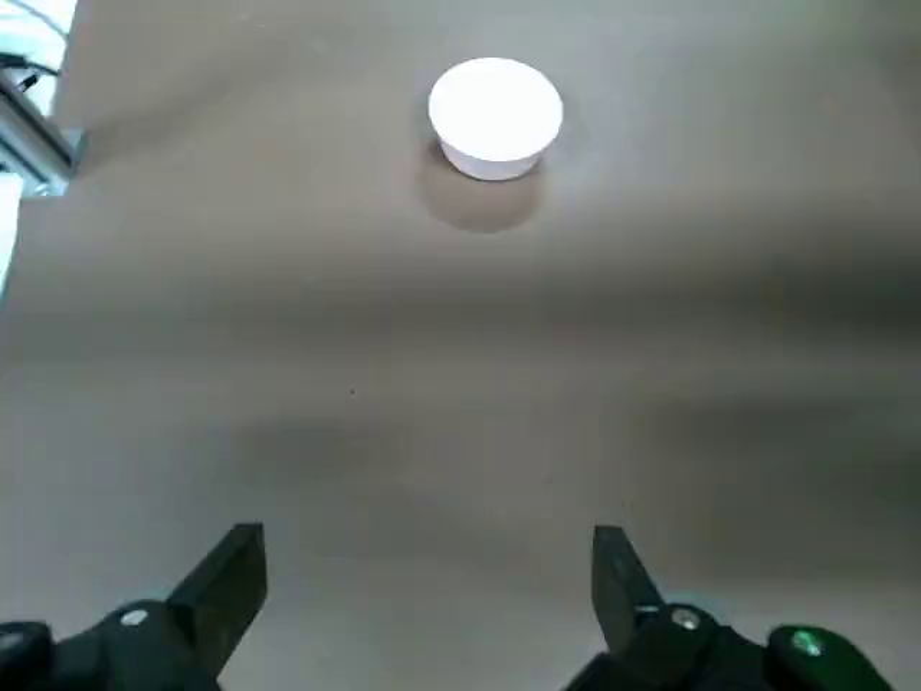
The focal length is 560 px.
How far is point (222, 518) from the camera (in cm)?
41.9
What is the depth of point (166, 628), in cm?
9.4
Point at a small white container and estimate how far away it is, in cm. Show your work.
Location: (494, 107)
Endpoints: (448, 159), (537, 71)
Apparent size = √((537 - 448)² + (159 - 71)²) = 125 px
Real size ≈ 11.7 cm
Distance from the camera = focal length × real size / apparent size = 560 × 11.7 / 125 = 52.4 cm
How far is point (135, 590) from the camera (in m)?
0.40
